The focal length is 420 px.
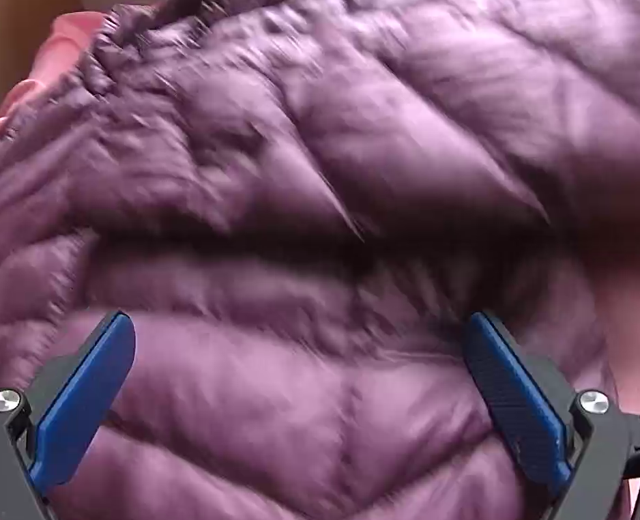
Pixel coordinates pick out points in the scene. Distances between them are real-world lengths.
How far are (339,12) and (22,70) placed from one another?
1.52m

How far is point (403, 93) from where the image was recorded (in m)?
0.16

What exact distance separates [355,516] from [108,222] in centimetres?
16.7

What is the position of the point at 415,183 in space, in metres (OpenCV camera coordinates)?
(0.033, -0.025, 0.140)

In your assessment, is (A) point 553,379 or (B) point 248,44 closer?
(A) point 553,379

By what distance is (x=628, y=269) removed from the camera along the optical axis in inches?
4.87

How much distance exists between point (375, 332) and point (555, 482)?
78mm

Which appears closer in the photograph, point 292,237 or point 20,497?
point 20,497

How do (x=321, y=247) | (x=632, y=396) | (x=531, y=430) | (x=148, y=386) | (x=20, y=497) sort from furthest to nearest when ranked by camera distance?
(x=321, y=247) → (x=148, y=386) → (x=632, y=396) → (x=531, y=430) → (x=20, y=497)

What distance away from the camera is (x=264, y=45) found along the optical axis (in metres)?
0.21

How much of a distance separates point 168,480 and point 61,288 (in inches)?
5.09

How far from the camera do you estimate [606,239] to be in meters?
0.13

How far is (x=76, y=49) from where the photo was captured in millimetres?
715

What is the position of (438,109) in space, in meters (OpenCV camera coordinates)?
(0.047, -0.057, 0.152)

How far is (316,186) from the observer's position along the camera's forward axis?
0.15 meters

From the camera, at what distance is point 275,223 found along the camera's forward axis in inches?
6.26

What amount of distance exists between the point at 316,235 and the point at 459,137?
63 mm

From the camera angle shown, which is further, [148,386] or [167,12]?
[167,12]

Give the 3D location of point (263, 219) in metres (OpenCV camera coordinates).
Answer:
(-0.022, -0.015, 0.160)

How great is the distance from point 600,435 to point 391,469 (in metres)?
0.06

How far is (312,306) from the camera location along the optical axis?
0.14m

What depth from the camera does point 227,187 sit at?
168 mm

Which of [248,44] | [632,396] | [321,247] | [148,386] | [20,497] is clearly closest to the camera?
[20,497]
